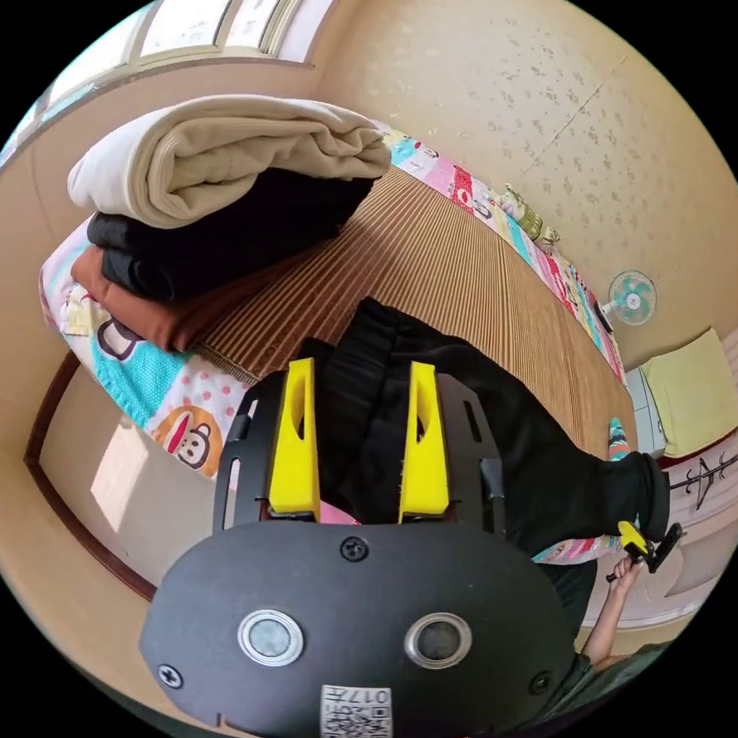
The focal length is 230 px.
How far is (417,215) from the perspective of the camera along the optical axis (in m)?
0.54

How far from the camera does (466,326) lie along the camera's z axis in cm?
42.0

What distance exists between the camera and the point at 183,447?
0.18 m

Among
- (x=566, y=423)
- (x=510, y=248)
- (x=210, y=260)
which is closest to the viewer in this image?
(x=210, y=260)

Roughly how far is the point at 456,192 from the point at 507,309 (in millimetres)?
677

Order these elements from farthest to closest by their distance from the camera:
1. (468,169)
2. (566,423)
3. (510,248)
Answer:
1. (468,169)
2. (510,248)
3. (566,423)

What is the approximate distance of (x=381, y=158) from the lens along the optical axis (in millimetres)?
256

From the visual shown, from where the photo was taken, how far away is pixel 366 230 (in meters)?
0.42

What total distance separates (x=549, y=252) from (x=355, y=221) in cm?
141.3

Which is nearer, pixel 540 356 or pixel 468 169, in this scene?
pixel 540 356

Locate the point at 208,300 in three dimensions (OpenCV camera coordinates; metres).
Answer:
(-0.164, -0.070, 0.200)

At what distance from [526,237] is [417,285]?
1151 millimetres

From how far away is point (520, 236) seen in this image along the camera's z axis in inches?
38.06

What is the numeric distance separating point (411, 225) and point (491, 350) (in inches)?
13.73

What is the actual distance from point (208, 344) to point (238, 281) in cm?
7.9

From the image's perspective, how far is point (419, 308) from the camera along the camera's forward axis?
1.276 feet

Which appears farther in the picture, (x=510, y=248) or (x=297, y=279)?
(x=510, y=248)

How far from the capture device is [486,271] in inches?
21.97

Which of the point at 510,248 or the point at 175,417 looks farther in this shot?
the point at 510,248

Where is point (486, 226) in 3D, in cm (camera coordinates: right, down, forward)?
(44.7, -54.1, 72.9)

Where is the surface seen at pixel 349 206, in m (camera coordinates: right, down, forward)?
(-0.029, -0.252, 0.312)

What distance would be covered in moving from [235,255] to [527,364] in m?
0.58

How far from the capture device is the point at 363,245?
1.316 feet
